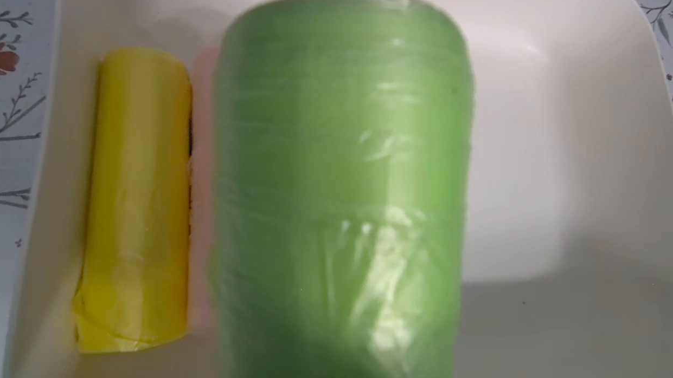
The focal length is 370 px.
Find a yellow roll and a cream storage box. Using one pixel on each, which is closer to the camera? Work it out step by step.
Yellow roll: at (136, 200), depth ~ 16.2 cm
Cream storage box: at (596, 2), depth ~ 26.8 cm
Compare the depths: 16.2 < 26.8
Answer: yellow roll
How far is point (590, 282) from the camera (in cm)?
28.5
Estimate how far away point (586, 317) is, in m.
0.268
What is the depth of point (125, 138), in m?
0.166
